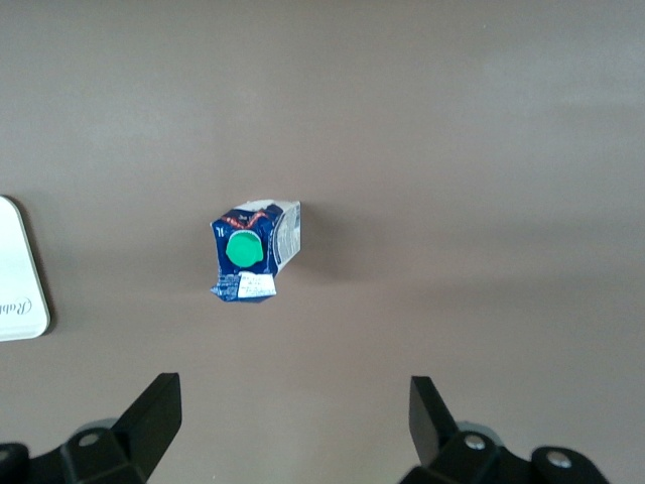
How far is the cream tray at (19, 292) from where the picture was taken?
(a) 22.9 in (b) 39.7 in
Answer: a
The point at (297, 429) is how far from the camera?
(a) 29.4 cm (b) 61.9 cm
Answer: b
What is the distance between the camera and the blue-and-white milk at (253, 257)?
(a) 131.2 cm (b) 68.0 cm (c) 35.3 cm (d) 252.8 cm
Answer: c
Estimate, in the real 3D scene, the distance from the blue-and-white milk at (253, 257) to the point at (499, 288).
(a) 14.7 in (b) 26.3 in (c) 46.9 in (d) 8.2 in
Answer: a
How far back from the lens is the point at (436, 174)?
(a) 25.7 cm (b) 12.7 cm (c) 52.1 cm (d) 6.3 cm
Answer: c
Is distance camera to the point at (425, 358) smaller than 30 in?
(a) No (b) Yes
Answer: b
